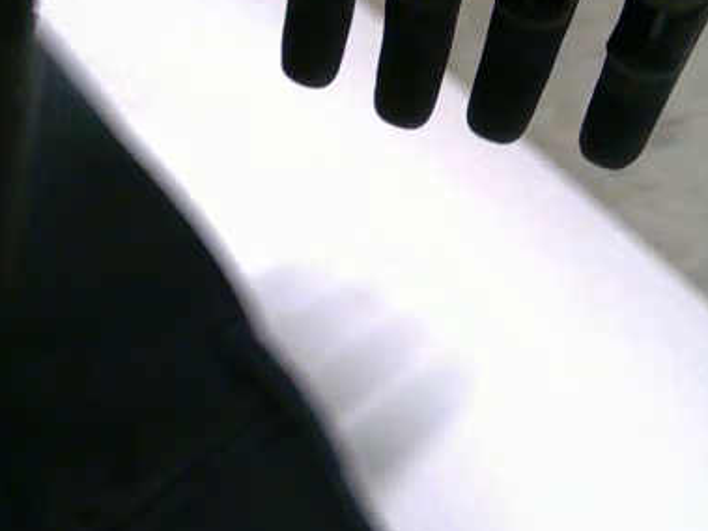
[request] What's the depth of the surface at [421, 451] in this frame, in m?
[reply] about 0.357 m
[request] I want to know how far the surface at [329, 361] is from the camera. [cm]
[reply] about 36.6 cm
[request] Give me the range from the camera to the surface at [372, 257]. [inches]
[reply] about 16.9 in
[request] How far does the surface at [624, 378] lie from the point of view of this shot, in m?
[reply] about 0.467 m
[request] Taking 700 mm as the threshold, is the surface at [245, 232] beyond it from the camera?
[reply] no
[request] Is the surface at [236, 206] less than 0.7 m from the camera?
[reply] yes
